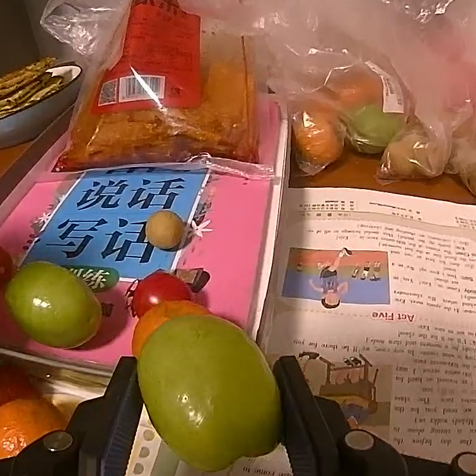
Moving straight at a fixed speed, which of the large green fruit seen at (208, 390) or the red tomato seen at (4, 387) would take the camera more seconds to touch?
The red tomato.
For a person standing opposite the camera and facing it, which side of the large green fruit seen at (208, 390) is the red tomato seen at (4, 387) on from their point of view, left or right?
Right.
Which way, leftward or rightward in the camera's view, must the large green fruit seen at (208, 390) be slid to knock into the red tomato seen at (4, 387)?
Leftward.
Judging sizes from this photo as if everything were the same distance away, would you underestimate or overestimate the size of the red tomato seen at (4, 387) relative to the large green fruit seen at (208, 390)?
Underestimate.
